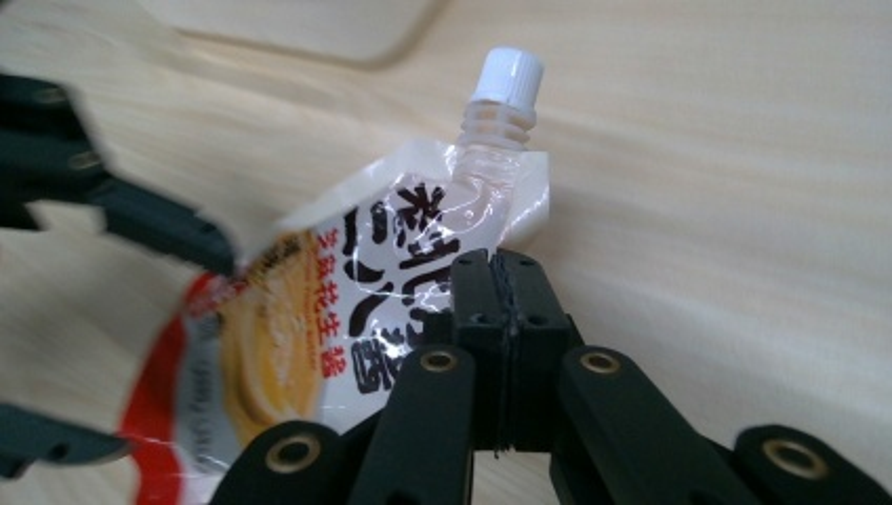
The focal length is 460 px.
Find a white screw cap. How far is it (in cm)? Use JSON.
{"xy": [510, 81], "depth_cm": 10.0}
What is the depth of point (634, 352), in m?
0.130
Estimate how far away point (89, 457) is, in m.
0.105
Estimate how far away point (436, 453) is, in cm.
5.1
